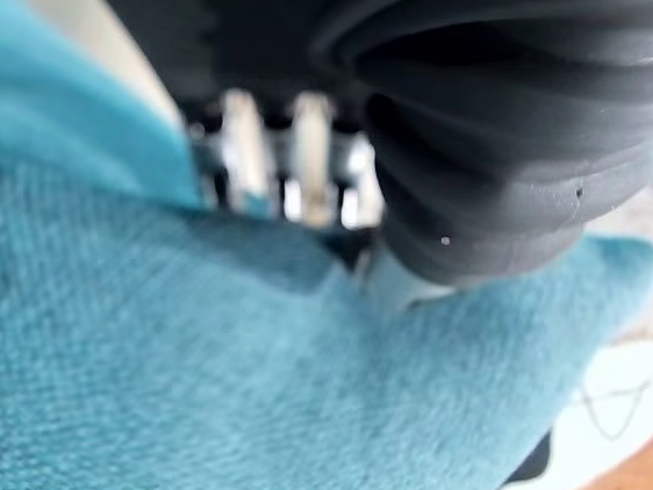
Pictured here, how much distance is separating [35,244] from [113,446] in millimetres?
45

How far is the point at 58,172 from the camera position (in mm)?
84

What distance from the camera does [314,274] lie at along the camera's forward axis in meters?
0.094

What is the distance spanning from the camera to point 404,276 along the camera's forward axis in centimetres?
8.4

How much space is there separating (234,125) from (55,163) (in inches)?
1.71

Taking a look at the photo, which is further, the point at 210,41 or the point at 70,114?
the point at 70,114

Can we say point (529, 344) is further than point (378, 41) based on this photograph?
Yes

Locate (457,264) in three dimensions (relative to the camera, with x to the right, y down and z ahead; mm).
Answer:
(26, 4, 71)

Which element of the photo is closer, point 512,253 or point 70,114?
point 512,253

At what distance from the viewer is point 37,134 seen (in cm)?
9.6

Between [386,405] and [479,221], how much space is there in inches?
1.89

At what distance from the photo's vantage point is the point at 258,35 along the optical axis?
7.5cm

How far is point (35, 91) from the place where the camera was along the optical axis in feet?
0.371

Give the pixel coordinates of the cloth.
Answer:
(257, 298)

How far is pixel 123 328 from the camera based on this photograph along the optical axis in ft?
0.261

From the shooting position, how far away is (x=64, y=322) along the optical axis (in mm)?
76

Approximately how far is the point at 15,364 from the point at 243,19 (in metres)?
0.080

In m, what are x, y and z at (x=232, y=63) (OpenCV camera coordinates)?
(-0.021, -0.041, 0.084)
